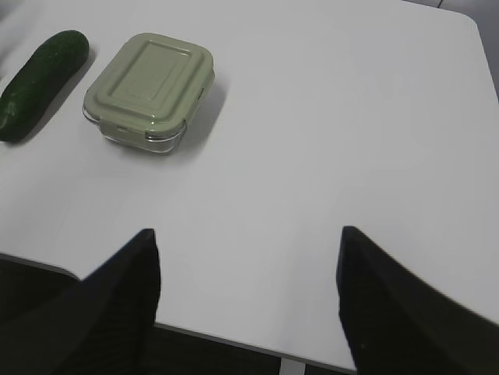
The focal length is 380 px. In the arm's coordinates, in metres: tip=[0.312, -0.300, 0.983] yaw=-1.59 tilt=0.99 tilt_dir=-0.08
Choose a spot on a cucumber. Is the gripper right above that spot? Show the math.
Cucumber: at (58, 58)
Going straight down, the gripper lands at: (215, 352)
Offset right in the picture ≈ -0.189 m
Offset up in the picture ≈ 0.301 m
Picture right, in the arm's axes = (cos(yaw), sin(yaw)) = (cos(-1.59), sin(-1.59)) = (-0.019, -1.000)
Picture up, in the arm's axes = (-sin(yaw), cos(yaw)) = (1.000, -0.019)
Move = offset right × picture right + offset up × picture up = -0.189 × (-0.019, -1.000) + 0.301 × (1.000, -0.019) = (0.305, 0.183) m
Target = tip + move = (0.312, -0.300) + (0.305, 0.183) = (0.617, -0.117) m
Distance to move = √(0.305² + 0.183²) = 0.356 m
Lined up (within 0.02 m)? 0.356 ≥ 0.02, so no
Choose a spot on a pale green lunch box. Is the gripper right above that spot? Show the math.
Pale green lunch box: at (143, 101)
Going straight down, the gripper lands at: (215, 352)
Offset right in the picture ≈ -0.081 m
Offset up in the picture ≈ 0.219 m
Picture right, in the arm's axes = (cos(yaw), sin(yaw)) = (cos(-1.59), sin(-1.59)) = (-0.019, -1.000)
Picture up, in the arm's axes = (-sin(yaw), cos(yaw)) = (1.000, -0.019)
Move = offset right × picture right + offset up × picture up = -0.081 × (-0.019, -1.000) + 0.219 × (1.000, -0.019) = (0.221, 0.077) m
Target = tip + move = (0.312, -0.300) + (0.221, 0.077) = (0.533, -0.223) m
Distance to move = √(0.221² + 0.077²) = 0.234 m
Lined up (within 0.02 m)? 0.234 ≥ 0.02, so no
